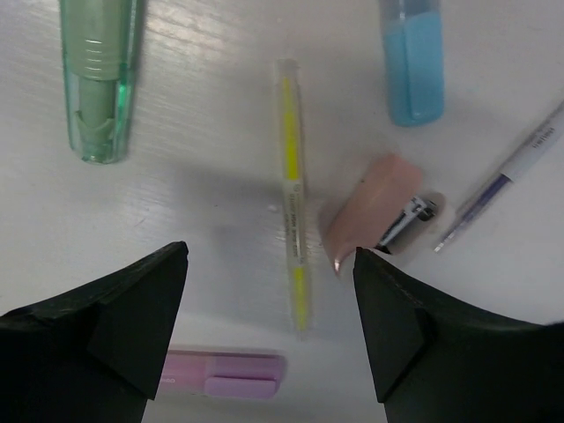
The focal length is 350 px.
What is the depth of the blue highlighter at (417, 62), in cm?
14.1
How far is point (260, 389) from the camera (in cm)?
20.4
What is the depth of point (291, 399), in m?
0.23
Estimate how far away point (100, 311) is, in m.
0.08
